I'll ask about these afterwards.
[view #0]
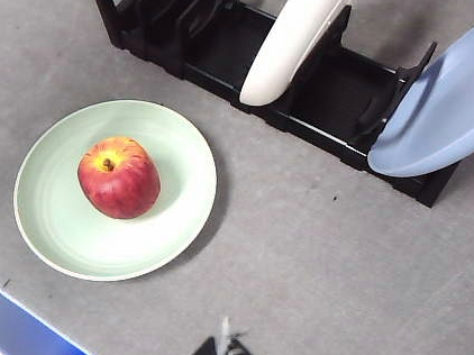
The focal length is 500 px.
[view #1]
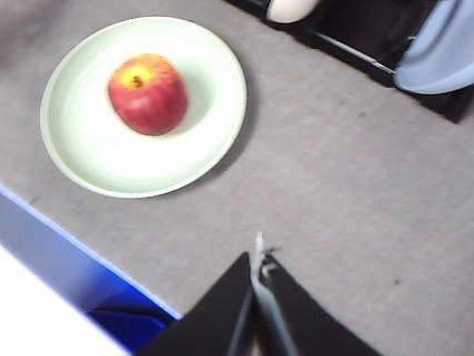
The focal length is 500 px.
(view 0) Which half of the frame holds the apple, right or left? left
